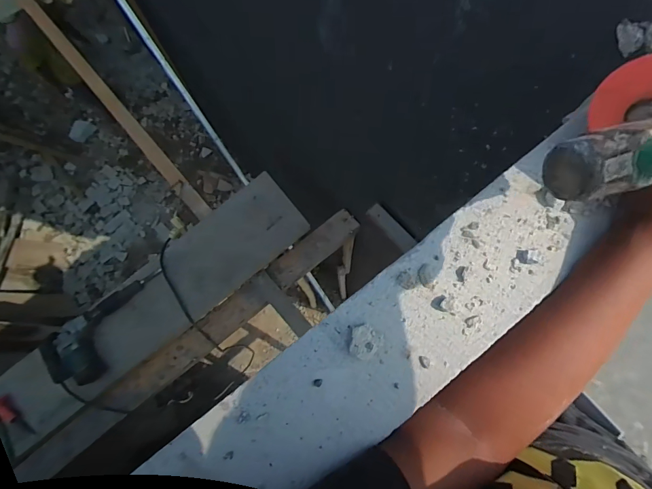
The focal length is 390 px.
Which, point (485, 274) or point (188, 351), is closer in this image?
point (485, 274)

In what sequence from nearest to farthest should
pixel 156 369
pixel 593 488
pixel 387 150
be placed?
pixel 593 488, pixel 387 150, pixel 156 369

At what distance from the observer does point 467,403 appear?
12.14 inches

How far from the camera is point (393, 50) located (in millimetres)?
691

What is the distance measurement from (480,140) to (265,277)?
98.4 cm

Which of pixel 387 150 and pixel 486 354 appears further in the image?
pixel 387 150

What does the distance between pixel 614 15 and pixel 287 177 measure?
3.771ft

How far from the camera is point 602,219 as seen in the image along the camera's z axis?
32.5cm

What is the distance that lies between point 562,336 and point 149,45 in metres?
2.59

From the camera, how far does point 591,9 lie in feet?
1.24

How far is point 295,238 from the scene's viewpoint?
151.4cm

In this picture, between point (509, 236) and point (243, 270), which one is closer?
point (509, 236)

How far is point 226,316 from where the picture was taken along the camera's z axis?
1450 mm

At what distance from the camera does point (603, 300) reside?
0.30 m

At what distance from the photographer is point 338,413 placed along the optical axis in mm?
299

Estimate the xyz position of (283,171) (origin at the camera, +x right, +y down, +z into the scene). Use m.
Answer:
(-0.157, -0.269, 1.422)

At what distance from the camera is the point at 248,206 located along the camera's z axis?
1.48 m

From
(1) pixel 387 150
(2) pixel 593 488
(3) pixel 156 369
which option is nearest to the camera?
(2) pixel 593 488

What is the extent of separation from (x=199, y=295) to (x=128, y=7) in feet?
6.07

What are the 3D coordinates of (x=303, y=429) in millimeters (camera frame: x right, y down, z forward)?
(-18, 142, 297)

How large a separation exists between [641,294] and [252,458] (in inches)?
12.69

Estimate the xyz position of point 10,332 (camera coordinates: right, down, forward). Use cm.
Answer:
(-160.2, 44.7, 195.9)

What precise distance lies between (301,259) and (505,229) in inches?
48.13
